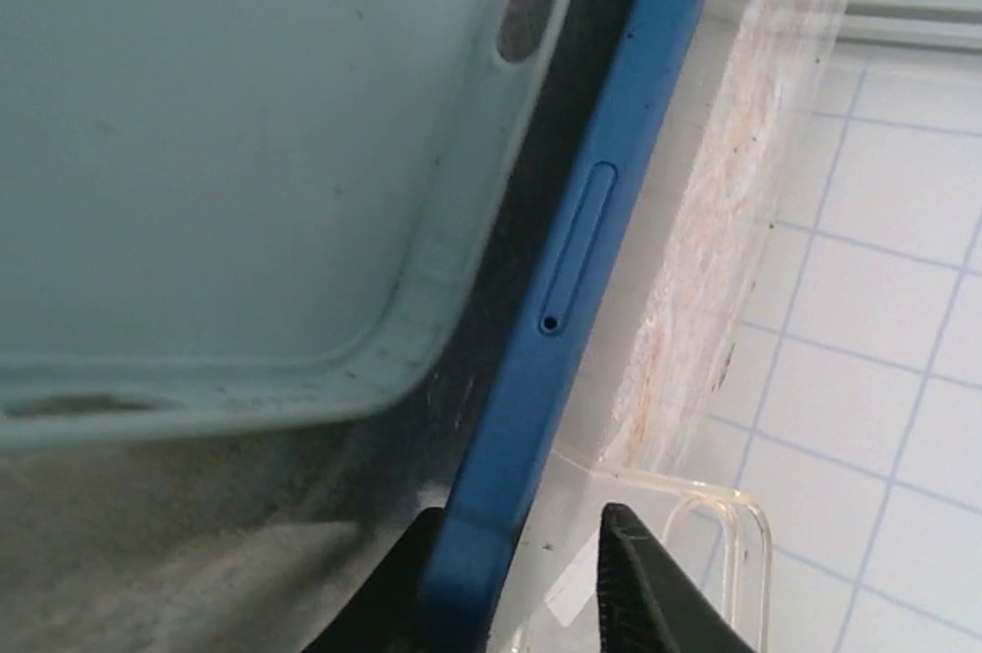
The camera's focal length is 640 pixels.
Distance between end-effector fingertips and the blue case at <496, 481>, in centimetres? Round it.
My estimate: 3 centimetres.
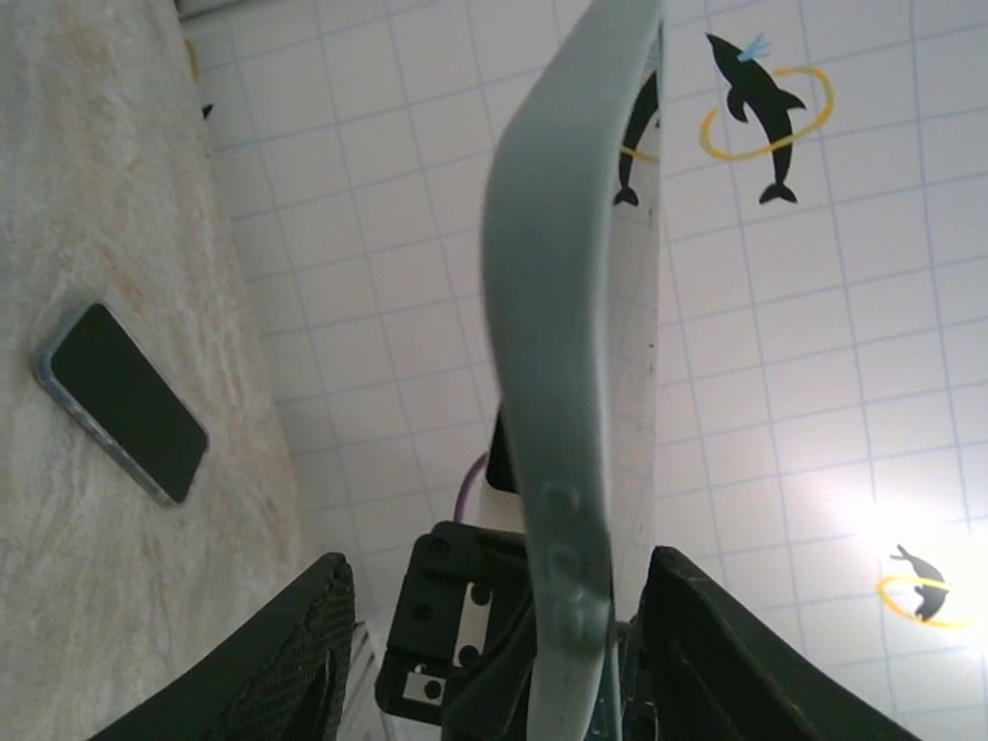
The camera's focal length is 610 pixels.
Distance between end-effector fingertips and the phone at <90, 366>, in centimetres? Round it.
My estimate: 39 centimetres.
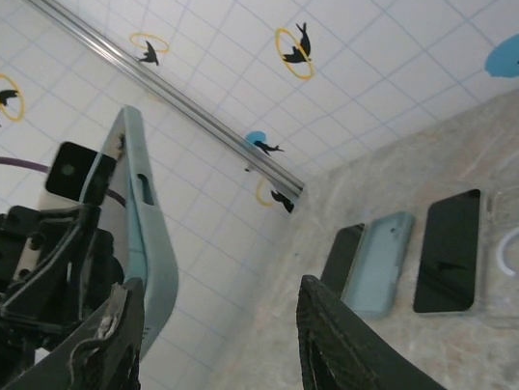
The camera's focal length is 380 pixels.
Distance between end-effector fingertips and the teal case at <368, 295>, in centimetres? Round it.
My estimate: 45 centimetres.
